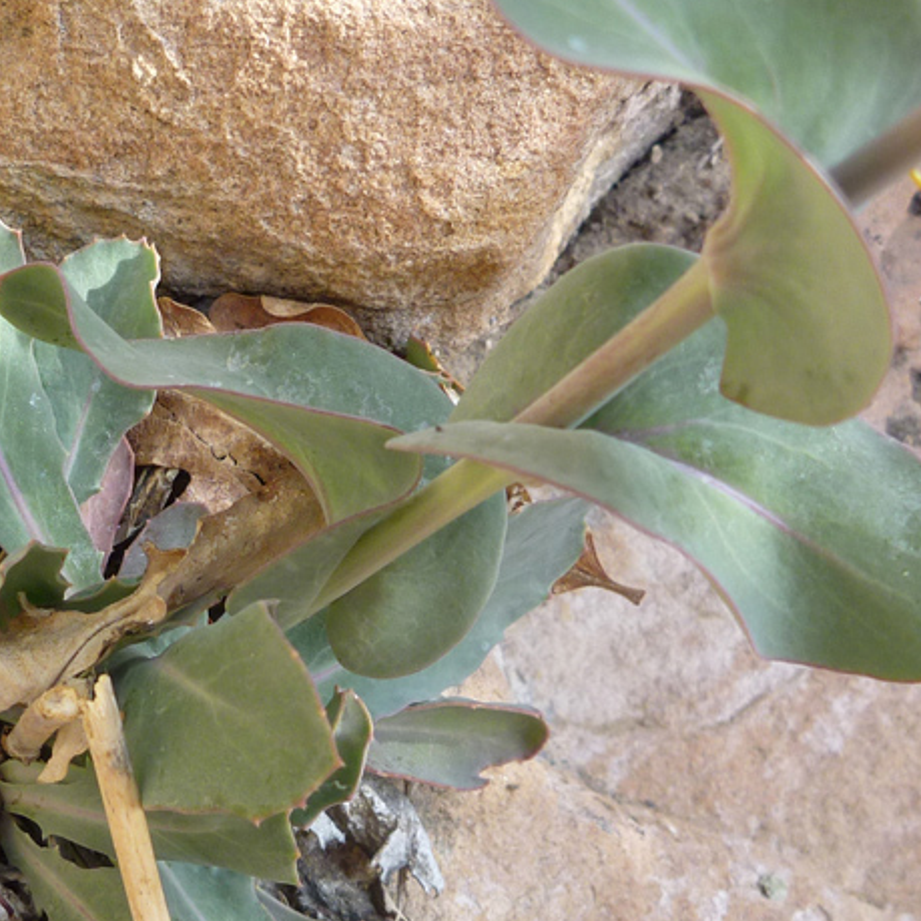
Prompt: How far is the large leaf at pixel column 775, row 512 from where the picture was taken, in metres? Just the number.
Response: 0.178

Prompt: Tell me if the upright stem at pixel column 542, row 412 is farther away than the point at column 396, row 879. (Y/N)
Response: N

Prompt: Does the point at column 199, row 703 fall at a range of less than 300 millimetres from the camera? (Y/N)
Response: Y

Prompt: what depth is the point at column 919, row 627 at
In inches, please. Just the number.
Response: 6.7

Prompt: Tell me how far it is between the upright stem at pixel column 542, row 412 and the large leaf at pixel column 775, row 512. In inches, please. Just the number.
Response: 1.1

